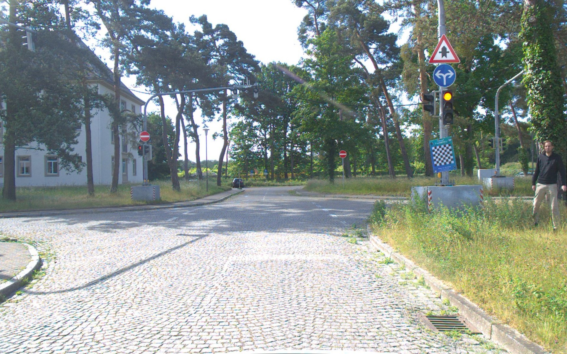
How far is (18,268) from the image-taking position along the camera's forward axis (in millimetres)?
8693

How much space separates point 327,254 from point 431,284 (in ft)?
9.26

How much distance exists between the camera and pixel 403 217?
10728mm

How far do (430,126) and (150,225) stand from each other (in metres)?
26.1

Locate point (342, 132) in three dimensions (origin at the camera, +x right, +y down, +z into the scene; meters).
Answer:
(4.53, -3.29, 39.82)

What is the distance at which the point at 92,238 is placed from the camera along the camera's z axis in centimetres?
1369

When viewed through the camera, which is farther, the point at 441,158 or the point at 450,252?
the point at 441,158

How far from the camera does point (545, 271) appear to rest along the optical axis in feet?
17.7

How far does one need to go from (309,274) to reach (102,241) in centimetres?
771

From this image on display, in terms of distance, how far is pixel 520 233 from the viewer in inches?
337

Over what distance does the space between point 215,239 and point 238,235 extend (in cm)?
74

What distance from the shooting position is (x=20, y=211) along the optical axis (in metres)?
23.7

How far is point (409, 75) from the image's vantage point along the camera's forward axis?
34.9m

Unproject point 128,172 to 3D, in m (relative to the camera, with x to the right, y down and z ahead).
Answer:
(-20.63, -0.18, 61.52)

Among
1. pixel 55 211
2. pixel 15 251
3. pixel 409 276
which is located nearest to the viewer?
pixel 409 276

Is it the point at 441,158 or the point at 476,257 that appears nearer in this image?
the point at 476,257

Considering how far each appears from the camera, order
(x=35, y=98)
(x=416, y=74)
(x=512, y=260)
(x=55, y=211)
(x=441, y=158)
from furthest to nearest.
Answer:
(x=441, y=158)
(x=416, y=74)
(x=35, y=98)
(x=55, y=211)
(x=512, y=260)

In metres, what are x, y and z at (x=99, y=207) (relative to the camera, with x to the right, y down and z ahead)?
(-10.18, 1.74, 25.74)

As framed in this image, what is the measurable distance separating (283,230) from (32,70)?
2209cm

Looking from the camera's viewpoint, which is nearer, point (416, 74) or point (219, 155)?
point (416, 74)

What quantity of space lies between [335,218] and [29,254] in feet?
31.8

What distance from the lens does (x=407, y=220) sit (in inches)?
383

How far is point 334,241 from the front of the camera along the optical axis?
11173 mm
